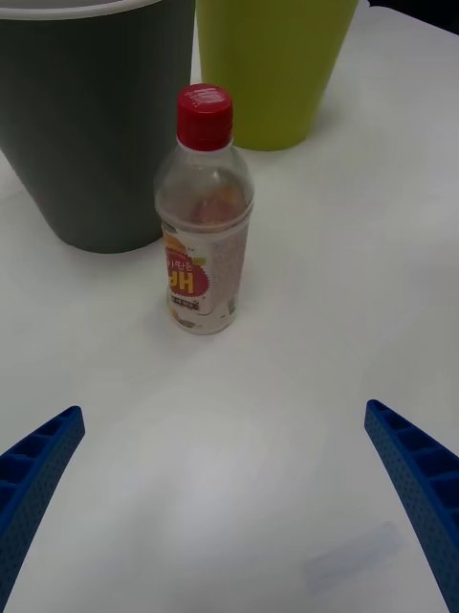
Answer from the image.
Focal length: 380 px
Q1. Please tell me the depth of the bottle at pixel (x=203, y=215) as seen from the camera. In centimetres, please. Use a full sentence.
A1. From the viewpoint of this photo, the bottle at pixel (x=203, y=215) is 23.4 centimetres away.

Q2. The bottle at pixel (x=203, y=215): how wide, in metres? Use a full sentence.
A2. To fit around the bottle at pixel (x=203, y=215), the fingers should spread 0.062 metres.

